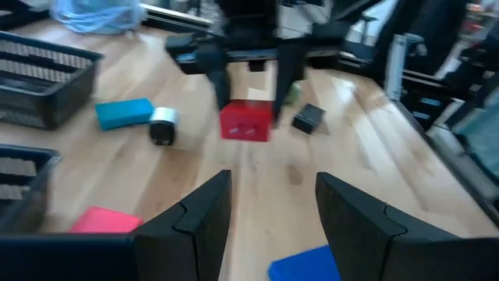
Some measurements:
> Making a two-panel strip of the blue block seen at (123, 113) and the red plug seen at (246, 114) arranged as they are in the photo, which panel goes on the right, the blue block seen at (123, 113) or the red plug?
the red plug
> Counting pixel columns from the left edge, does the red plug sit in a higher-numbered column than the blue block seen at (123, 113)?
yes
